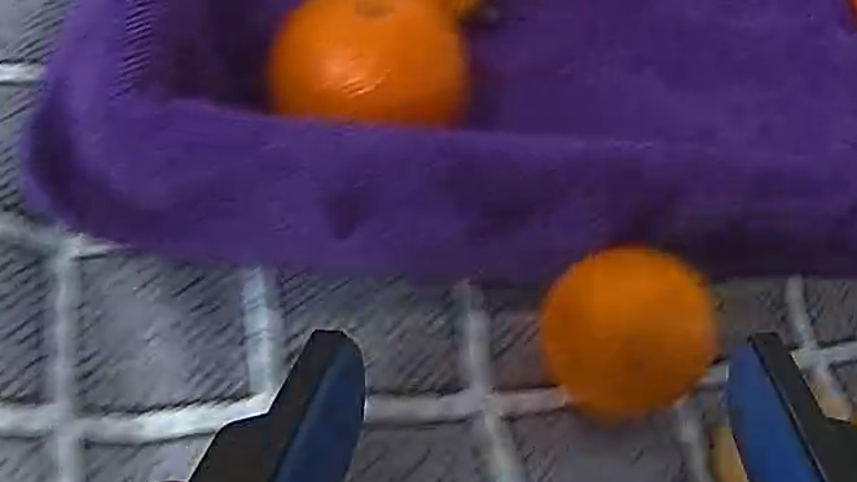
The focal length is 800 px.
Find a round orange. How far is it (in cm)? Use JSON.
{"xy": [363, 49], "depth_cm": 15.1}
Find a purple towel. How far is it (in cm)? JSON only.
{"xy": [678, 79], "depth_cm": 22.1}
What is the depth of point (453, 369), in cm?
15.2
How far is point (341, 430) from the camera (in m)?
0.100
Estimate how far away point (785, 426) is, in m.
0.091
